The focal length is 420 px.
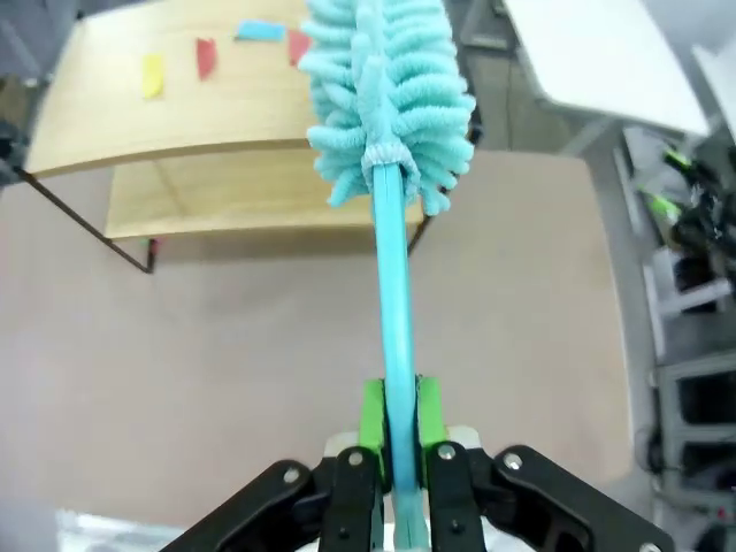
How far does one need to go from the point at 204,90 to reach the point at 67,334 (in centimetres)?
50.2

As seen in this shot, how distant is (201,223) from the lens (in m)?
0.46

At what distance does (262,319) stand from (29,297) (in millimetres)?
443

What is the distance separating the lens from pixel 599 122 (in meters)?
0.97

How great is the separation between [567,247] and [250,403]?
1.930 ft

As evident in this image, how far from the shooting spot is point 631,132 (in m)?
1.81

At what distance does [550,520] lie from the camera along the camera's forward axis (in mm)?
82

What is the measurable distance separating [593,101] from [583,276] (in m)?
0.44

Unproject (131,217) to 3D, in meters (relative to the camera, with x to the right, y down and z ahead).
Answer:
(-0.296, -0.080, 0.450)

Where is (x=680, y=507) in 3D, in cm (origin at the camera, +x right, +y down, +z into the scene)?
(155.4, 113.7, 147.1)

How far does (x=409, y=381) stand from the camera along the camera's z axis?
0.413 feet

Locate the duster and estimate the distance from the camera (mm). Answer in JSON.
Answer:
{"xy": [384, 98], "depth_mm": 124}

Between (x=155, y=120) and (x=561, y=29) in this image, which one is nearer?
(x=155, y=120)

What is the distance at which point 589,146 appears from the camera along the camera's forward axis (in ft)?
6.25

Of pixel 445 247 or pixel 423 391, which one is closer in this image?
pixel 423 391

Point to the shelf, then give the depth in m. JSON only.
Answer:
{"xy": [139, 115], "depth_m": 0.291}

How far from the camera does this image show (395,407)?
125 mm

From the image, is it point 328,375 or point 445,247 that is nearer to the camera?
point 328,375

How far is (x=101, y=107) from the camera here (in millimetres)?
290
